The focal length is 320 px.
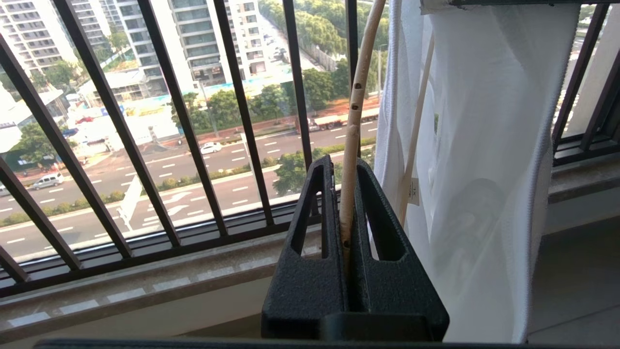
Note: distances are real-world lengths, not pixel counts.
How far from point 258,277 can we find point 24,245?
705 mm

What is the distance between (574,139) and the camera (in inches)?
40.28

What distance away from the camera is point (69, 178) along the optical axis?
0.856 m

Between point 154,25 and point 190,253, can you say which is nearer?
point 154,25

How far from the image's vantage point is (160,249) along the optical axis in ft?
3.100

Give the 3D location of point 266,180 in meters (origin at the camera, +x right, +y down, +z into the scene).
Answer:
(-0.131, 0.005, 0.954)

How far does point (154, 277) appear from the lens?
91.0cm

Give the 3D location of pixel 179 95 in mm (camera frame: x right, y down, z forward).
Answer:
(-329, -210, 798)

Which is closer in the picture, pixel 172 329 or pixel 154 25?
pixel 154 25

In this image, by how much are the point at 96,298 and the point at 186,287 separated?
0.851ft

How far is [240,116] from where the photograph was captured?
0.851 metres

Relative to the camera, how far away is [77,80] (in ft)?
2.415

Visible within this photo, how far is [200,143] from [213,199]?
0.180m

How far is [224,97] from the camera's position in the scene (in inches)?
32.12

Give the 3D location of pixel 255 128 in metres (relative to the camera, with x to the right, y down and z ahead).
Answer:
(-0.150, -0.138, 0.878)

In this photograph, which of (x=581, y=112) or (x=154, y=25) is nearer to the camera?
(x=154, y=25)

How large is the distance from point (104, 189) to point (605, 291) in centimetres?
156.7

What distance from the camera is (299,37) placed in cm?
78.2

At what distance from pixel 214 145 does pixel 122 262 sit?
1.505ft

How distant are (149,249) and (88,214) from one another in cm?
20.3

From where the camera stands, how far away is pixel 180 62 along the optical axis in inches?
30.00
